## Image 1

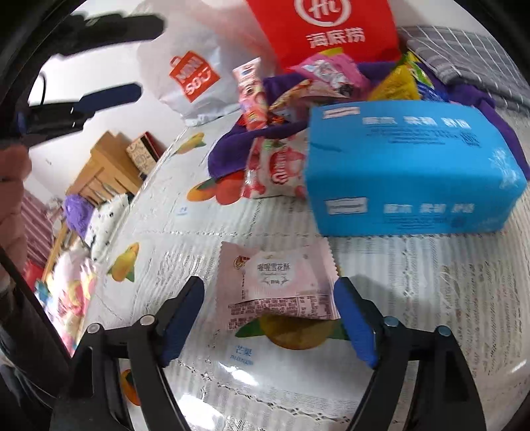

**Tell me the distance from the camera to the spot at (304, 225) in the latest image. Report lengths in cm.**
15.5 cm

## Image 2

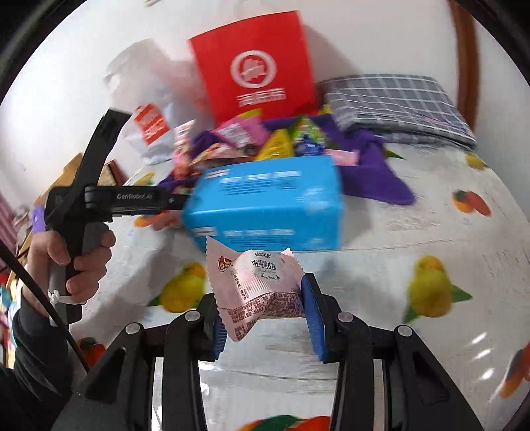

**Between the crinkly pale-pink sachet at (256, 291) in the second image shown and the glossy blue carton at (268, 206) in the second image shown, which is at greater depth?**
The glossy blue carton

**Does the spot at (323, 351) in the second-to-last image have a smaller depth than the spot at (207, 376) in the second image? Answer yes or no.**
Yes

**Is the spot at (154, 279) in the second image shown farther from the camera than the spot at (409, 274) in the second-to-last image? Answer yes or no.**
Yes

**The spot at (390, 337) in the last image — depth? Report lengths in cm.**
6.4 cm

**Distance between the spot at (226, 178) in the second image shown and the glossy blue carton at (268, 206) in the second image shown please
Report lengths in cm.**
7.1 cm

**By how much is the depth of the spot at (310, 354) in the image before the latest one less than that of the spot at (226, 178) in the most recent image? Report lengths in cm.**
11.2 cm

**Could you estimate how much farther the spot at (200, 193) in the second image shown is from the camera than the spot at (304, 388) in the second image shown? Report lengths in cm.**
9.3 cm

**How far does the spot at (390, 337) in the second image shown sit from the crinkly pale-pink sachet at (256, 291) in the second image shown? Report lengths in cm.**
6.5 cm

